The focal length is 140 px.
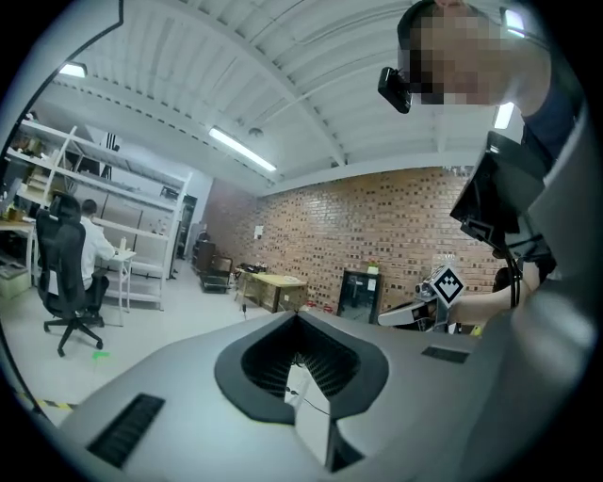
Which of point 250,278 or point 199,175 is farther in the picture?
point 199,175

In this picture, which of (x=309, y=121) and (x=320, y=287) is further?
(x=320, y=287)

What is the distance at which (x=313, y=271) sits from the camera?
213.3cm

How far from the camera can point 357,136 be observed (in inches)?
68.94

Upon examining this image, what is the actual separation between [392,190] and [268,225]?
239.4 cm

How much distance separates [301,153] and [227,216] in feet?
11.01

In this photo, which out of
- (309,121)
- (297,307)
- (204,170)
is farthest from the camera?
(204,170)

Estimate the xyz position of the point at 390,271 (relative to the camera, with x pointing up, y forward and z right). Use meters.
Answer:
(-0.418, 1.489, 1.112)

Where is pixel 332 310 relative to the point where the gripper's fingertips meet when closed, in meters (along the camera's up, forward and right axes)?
(-0.951, 1.666, 0.468)

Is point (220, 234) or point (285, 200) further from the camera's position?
point (220, 234)

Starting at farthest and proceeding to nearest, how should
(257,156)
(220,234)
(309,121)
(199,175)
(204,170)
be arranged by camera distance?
(199,175), (220,234), (204,170), (257,156), (309,121)

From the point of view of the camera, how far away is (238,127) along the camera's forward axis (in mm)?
1831

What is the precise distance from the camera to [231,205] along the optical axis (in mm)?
4503

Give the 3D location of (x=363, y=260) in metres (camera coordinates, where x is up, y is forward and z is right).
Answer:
(-0.307, 1.723, 0.853)

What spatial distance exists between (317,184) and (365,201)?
0.96 m

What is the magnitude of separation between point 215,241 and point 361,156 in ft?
16.62

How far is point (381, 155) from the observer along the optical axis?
1.88 meters

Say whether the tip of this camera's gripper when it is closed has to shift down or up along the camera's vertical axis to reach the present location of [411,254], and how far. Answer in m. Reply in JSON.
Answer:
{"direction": "down", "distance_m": 0.157}

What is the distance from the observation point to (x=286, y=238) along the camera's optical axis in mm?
2616

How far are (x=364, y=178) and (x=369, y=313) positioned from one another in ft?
6.00

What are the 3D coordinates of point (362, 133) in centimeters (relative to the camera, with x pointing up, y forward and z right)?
(147.7, 165.8, 92.9)

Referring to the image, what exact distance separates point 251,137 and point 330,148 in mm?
1333

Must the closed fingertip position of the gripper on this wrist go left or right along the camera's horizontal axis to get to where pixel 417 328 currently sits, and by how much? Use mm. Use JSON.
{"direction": "right", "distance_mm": 254}

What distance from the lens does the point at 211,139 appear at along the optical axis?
2007 millimetres

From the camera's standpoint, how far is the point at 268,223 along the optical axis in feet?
10.03

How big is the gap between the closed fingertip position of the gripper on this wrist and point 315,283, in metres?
2.08

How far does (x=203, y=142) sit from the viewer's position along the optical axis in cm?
216.0
